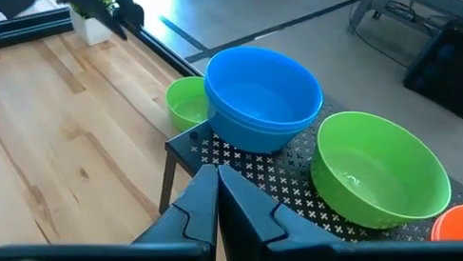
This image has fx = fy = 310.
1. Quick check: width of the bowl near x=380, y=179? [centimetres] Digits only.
11.6
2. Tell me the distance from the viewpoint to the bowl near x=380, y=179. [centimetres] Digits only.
31.7
